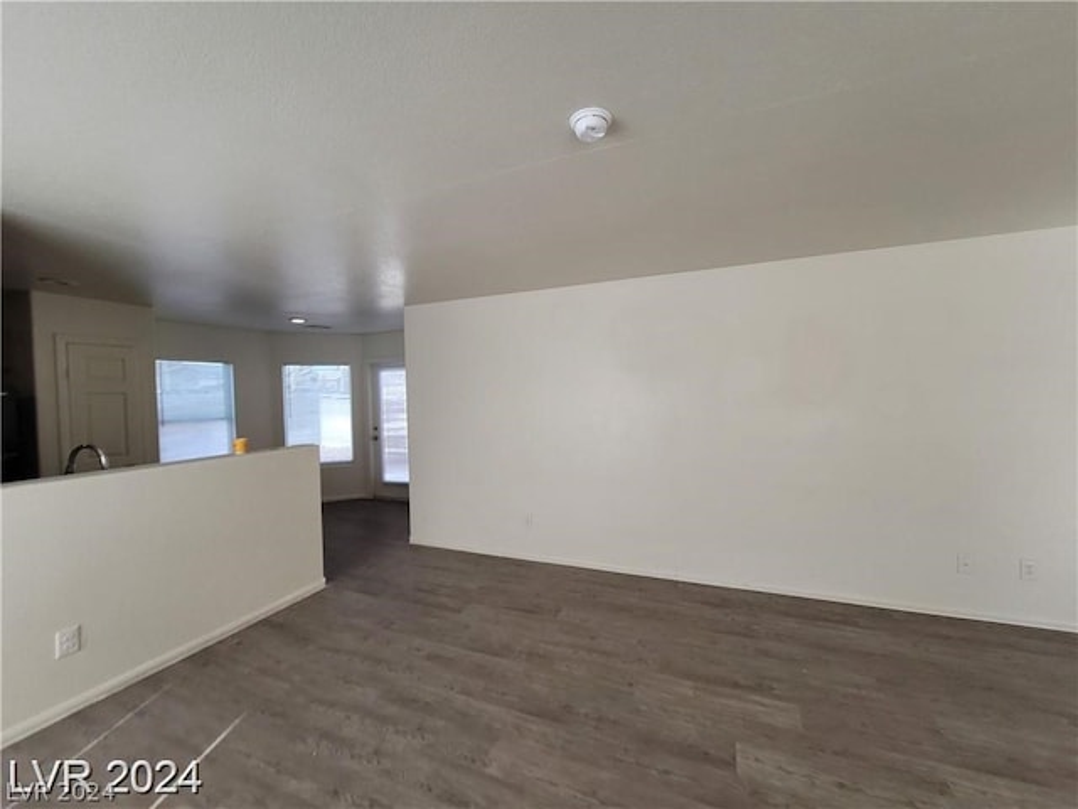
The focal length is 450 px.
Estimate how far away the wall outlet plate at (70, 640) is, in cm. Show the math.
Opposite edges: (79, 625), (56, 659)
Real span ~ 19.7 cm
Span in pixels = sqrt((79 - 56)**2 + (659 - 625)**2) = 41 px
Distance = focal length * real span / span in pixels = 450 * 19.7 / 41 = 216.2 cm
